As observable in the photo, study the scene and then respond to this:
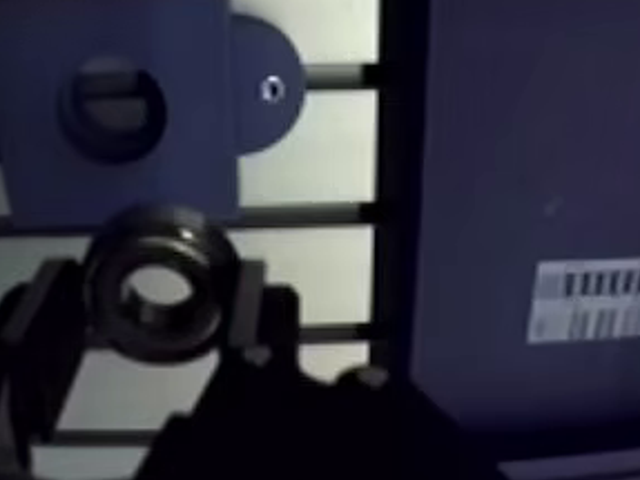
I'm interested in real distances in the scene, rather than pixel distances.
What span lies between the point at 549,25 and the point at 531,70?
0.053 ft

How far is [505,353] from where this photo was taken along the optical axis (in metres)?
0.323

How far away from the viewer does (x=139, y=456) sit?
346 millimetres

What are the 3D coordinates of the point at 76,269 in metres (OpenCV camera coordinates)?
(-0.051, 0.006, 0.175)

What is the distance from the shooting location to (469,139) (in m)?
0.281

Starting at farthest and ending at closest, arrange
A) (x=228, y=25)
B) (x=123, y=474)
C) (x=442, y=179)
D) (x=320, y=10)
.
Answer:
(x=123, y=474)
(x=442, y=179)
(x=320, y=10)
(x=228, y=25)

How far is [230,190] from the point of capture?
265mm

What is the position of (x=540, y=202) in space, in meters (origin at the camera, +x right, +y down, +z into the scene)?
(0.077, -0.013, 0.293)

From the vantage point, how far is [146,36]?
24.0 centimetres

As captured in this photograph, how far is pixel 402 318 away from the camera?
29.5 cm

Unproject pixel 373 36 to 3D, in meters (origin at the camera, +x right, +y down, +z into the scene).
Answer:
(0.017, -0.065, 0.268)

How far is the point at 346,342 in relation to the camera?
0.325 metres

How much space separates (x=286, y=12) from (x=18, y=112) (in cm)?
8.9

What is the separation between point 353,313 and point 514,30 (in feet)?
0.391

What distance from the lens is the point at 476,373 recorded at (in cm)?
32.7

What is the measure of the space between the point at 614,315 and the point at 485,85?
11.0 cm

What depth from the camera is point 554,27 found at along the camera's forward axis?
10.40 inches

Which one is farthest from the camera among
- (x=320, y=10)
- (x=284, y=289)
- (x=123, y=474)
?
(x=123, y=474)

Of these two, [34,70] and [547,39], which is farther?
[547,39]

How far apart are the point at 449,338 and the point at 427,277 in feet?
0.094

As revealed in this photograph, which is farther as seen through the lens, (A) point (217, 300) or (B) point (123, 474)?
(B) point (123, 474)
